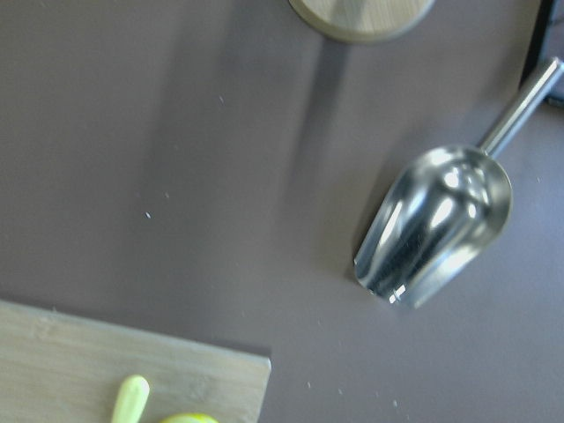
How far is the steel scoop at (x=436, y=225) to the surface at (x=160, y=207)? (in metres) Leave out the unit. 0.235
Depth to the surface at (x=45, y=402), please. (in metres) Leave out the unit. 0.325
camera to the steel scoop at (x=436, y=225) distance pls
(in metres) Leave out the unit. 0.344
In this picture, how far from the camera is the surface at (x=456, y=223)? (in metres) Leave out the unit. 0.343
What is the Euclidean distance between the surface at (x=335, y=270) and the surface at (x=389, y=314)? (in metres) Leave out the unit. 0.063
